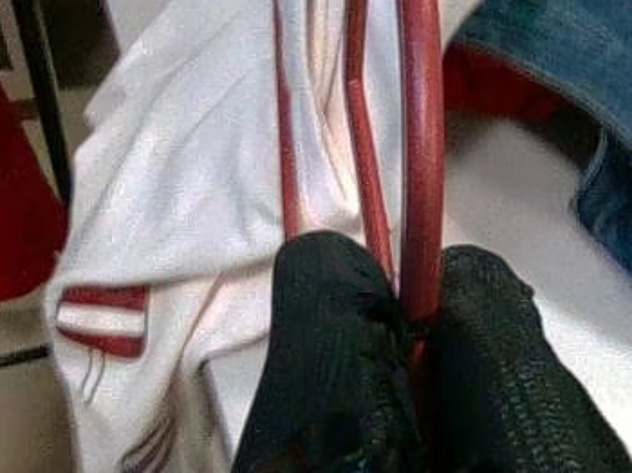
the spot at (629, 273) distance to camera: 28.7 cm
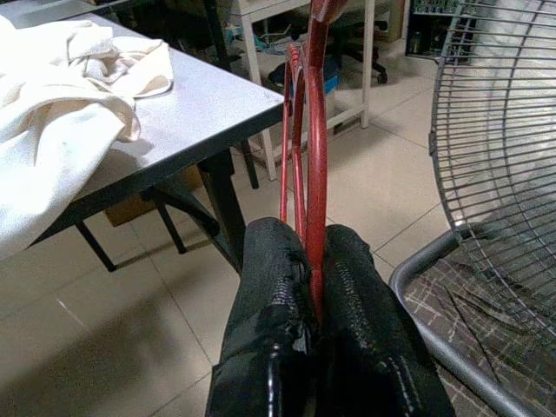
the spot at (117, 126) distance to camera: 22.6 cm
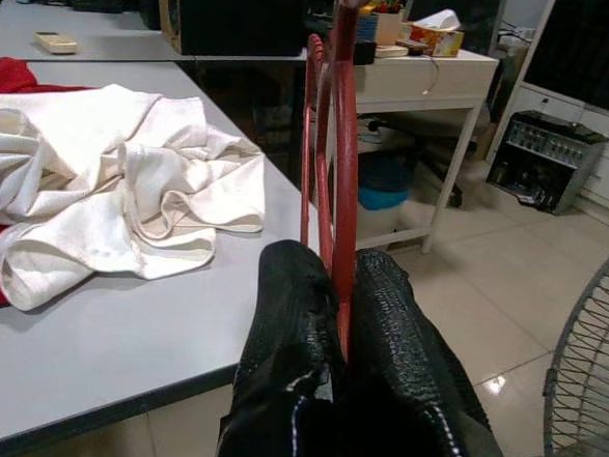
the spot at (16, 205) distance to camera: 27.3 cm
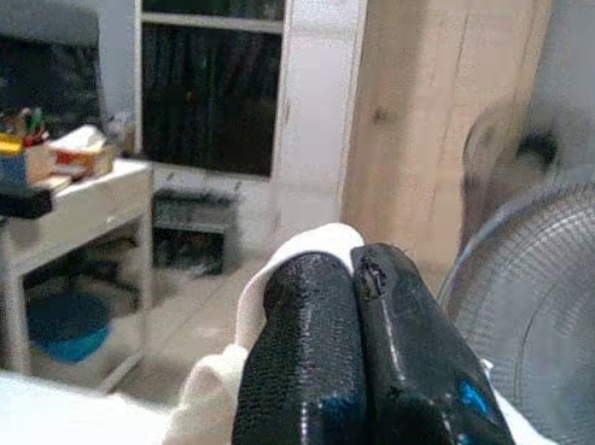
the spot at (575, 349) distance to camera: 50.7 cm
